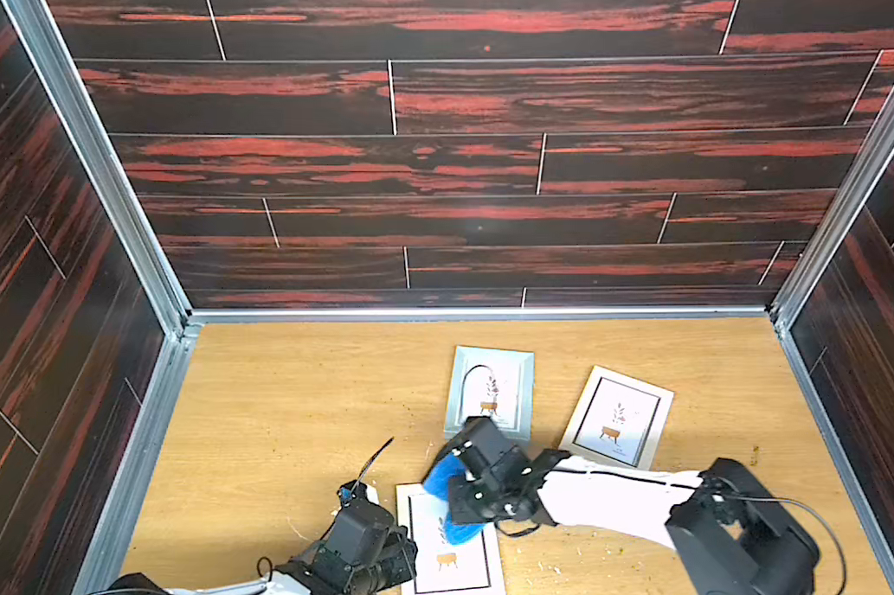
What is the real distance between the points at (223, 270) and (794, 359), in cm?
110.2
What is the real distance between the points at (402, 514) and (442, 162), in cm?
54.2
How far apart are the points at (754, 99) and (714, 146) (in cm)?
8.2
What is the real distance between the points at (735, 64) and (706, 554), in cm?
71.3
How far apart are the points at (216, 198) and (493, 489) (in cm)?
68.0
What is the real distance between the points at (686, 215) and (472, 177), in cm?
37.7
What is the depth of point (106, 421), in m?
1.034
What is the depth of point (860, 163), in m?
0.984
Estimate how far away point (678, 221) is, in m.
1.096
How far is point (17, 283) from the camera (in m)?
0.805
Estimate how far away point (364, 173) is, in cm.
100.5
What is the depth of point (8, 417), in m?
0.802
